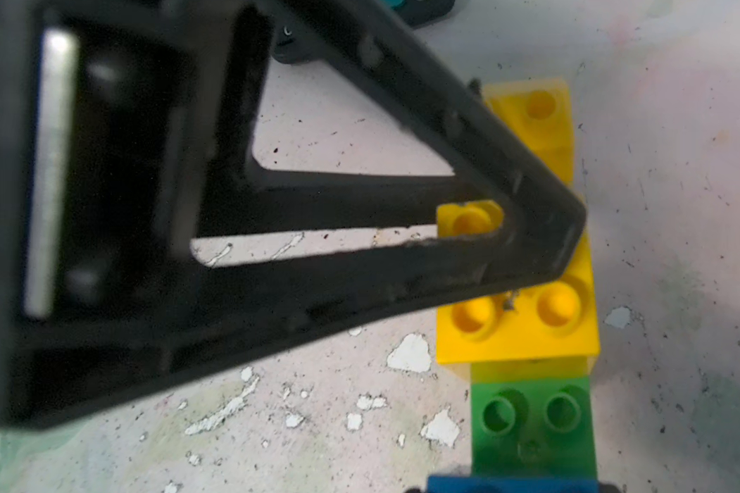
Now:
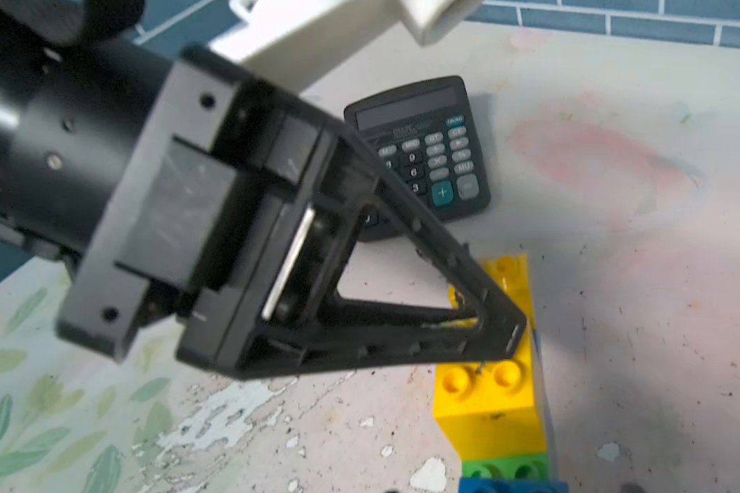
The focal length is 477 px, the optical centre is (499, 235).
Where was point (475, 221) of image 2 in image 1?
[436, 32]
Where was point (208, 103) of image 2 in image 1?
moved
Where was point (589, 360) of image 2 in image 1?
[592, 211]
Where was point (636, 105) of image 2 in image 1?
out of view
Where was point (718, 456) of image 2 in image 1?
out of view
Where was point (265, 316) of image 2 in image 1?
[38, 309]
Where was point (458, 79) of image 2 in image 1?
out of view
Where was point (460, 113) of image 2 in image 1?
out of view
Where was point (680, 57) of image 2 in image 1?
out of view
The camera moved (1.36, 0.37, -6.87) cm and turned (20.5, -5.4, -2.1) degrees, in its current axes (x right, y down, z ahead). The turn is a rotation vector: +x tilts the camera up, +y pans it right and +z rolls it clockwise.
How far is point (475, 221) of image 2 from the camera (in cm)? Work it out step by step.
Same point in image 1: (436, 32)
Lens distortion: small, but non-square pixels can throw off triangulation
Depth by eye ≈ 39.4 cm
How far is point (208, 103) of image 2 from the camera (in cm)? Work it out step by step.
Same point in image 1: it moved, so can't triangulate
Depth by eye ≈ 10.2 cm
